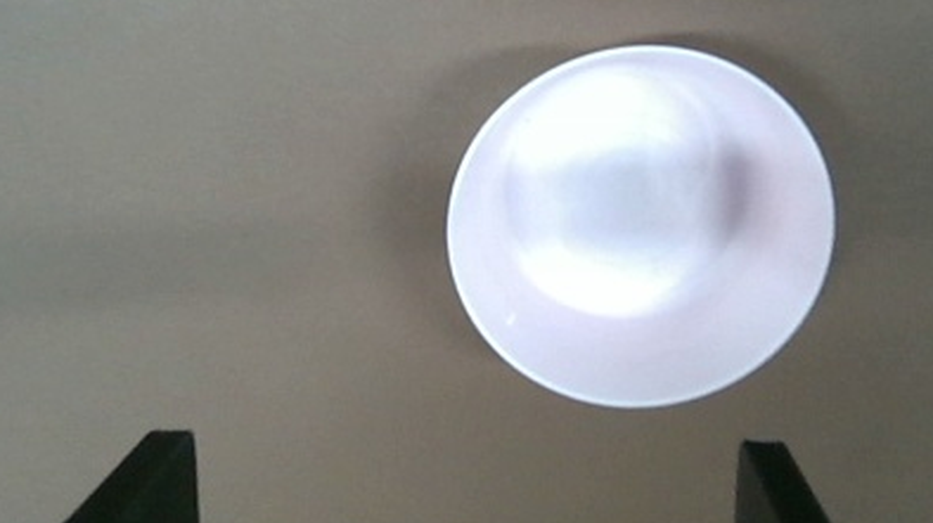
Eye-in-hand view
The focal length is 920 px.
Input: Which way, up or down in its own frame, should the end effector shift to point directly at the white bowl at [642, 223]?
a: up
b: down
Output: a: up
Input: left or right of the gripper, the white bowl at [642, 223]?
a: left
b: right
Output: b: right
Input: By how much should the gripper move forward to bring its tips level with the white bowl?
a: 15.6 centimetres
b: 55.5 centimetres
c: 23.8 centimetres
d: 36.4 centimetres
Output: a: 15.6 centimetres
